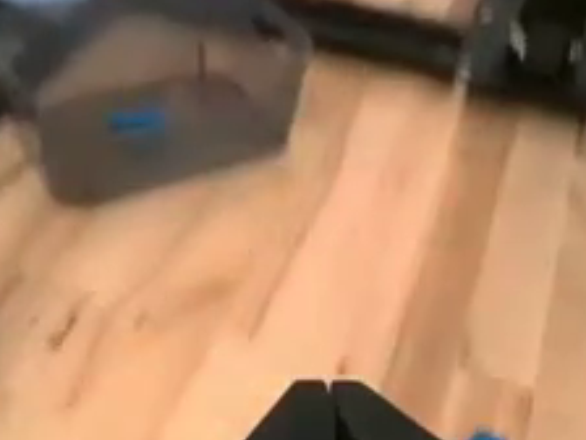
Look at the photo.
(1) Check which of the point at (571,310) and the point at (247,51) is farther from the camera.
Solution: the point at (247,51)
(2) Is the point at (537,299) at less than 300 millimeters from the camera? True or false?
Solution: false
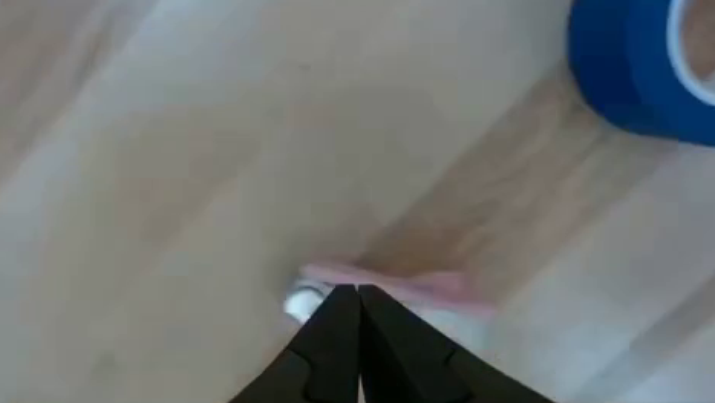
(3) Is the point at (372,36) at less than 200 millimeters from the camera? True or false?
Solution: true
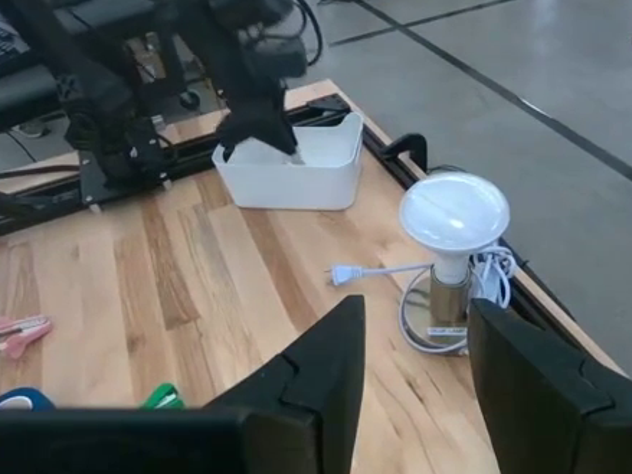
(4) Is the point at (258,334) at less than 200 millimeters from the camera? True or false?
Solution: false
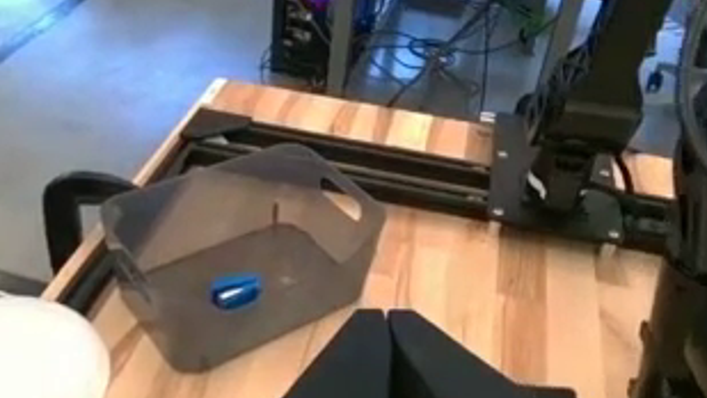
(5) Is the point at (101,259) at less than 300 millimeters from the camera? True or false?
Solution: false
